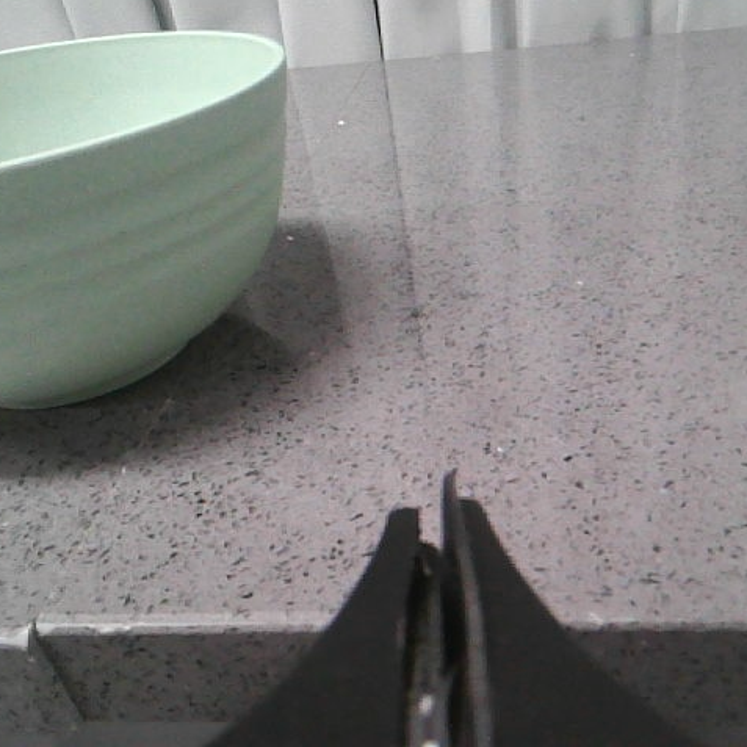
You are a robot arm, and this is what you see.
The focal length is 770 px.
How far does the TCP still need to travel forward to reach the level of the bowl at 85,213, in inches? Digits only.
4
Horizontal and vertical move so the jaws point at the bowl at 85,213, in inches? Digits only. Use signs: + is left and up.
(4, 1)
